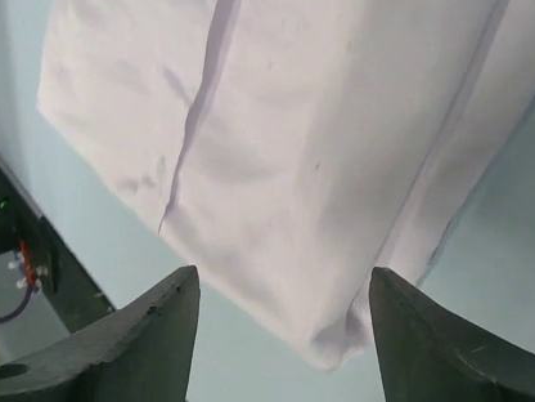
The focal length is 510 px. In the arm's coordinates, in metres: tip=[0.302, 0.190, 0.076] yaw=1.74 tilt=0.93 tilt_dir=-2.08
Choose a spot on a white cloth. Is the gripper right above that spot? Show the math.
White cloth: at (295, 84)
Spot straight below the gripper: (378, 235)
Gap right in the image ≈ -0.038 m
Gap up in the image ≈ 0.049 m
Image right, in the arm's axes = (cos(yaw), sin(yaw)) = (cos(1.74), sin(1.74)) = (-0.168, 0.986)
Image up, in the arm's axes = (-sin(yaw), cos(yaw)) = (-0.986, -0.168)
Move = gap right × image right + gap up × image up = -0.038 × (-0.168, 0.986) + 0.049 × (-0.986, -0.168) = (-0.042, -0.046) m
Target = tip + move = (0.302, 0.190) + (-0.042, -0.046) = (0.260, 0.144) m
Length of the move = √((-0.042)² + (-0.046)²) = 0.062 m
Lined up (within 0.02 m)? 0.062 ≥ 0.02, so no
